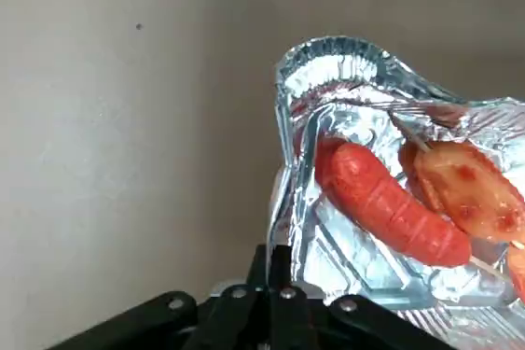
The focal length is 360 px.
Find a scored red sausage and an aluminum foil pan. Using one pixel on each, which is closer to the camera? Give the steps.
Scored red sausage: pixel (396, 213), depth ≈ 18.4 cm
Aluminum foil pan: pixel (338, 66), depth ≈ 15.9 cm
Depths: 15.9 < 18.4
Answer: aluminum foil pan
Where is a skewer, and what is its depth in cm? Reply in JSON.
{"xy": [486, 269], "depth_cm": 21.8}
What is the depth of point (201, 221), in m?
0.235
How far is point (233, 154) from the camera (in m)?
0.225
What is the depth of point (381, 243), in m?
0.197
